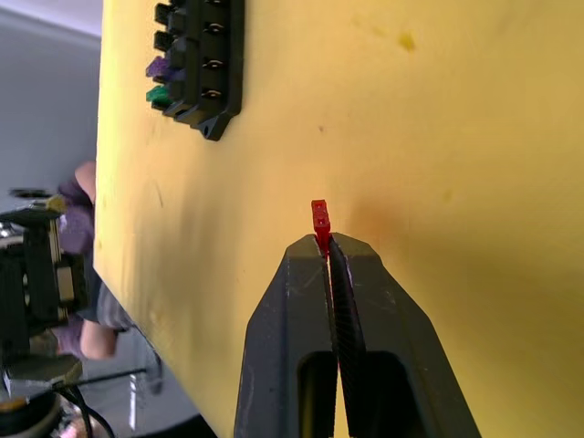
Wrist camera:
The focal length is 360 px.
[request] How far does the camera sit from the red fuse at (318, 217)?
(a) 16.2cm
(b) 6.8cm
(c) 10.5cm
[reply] (c)
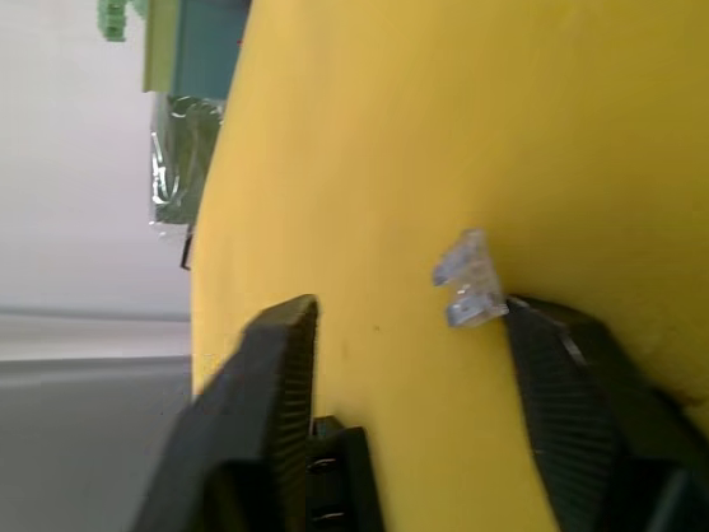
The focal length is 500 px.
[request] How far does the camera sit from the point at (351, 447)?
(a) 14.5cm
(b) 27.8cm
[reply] (a)
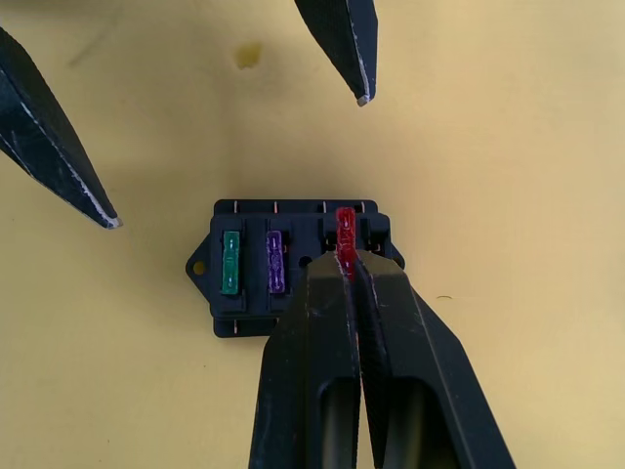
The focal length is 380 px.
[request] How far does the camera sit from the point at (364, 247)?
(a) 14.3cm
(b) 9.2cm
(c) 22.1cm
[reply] (a)
